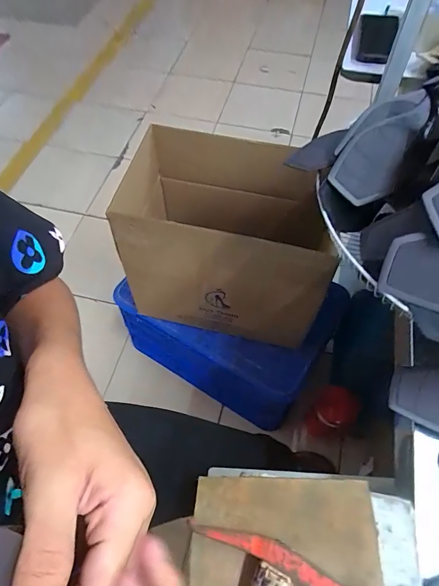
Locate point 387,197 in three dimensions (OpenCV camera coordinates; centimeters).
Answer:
(19.4, -10.8, 43.6)

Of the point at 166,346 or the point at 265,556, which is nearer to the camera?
the point at 265,556

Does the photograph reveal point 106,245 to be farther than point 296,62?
No

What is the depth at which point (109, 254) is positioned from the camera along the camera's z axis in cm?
149.9

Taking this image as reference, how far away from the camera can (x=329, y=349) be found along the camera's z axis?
95.9 cm

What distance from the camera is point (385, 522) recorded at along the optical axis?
29.1 centimetres

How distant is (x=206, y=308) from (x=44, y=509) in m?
0.75

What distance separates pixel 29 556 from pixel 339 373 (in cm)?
91.2

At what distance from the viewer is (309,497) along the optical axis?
11.70 inches

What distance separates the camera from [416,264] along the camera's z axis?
0.35 metres

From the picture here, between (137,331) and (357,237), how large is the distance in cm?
76.7

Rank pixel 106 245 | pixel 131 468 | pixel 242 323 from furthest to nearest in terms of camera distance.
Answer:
pixel 106 245 → pixel 242 323 → pixel 131 468

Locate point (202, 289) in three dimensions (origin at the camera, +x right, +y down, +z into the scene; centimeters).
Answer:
(-3.9, -0.5, 83.4)

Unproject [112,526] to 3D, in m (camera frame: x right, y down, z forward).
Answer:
(-0.049, 0.107, 0.160)

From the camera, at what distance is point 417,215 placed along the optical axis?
40.6cm

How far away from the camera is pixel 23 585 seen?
13.4 centimetres

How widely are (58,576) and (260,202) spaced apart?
87.2 cm

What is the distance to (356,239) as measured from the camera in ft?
1.51

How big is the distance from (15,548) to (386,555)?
0.907 ft

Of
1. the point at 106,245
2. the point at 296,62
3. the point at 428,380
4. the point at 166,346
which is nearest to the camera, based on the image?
the point at 428,380

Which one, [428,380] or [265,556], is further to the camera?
[428,380]

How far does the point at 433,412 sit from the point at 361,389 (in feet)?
1.99

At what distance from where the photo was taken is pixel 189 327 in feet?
3.18
